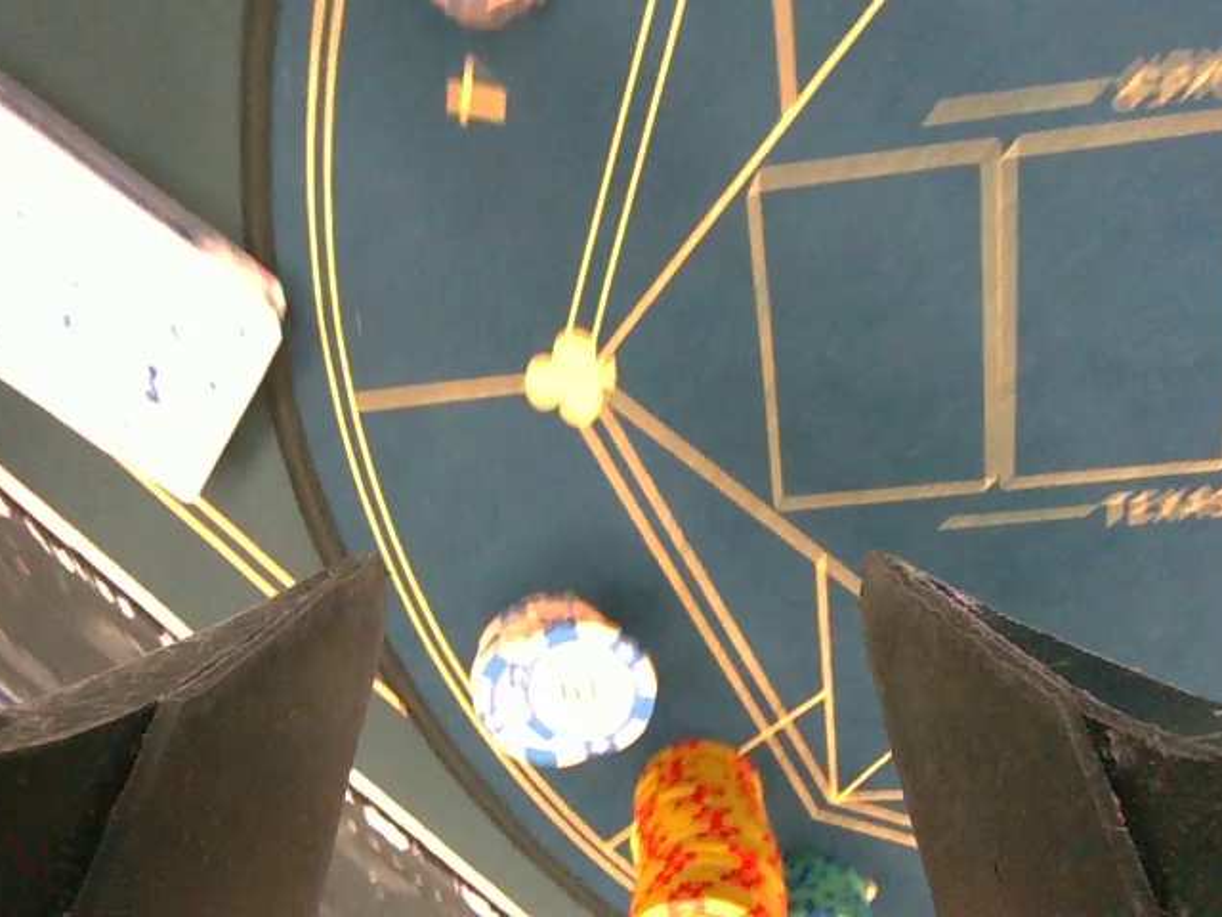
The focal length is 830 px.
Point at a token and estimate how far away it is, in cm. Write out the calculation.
Position in the image: (564, 677)
Opposite edges: (476, 707), (646, 653)
Size in the image = √((646 - 476)² + (707 - 653)²) = 178 px
Real size ≈ 5.1 cm
Distance from the camera = focal length · real size / size in the image = 830 · 5.1 / 178 = 23.8 cm
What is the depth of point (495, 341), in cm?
23.0
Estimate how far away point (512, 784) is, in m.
0.28
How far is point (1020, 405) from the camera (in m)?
0.22
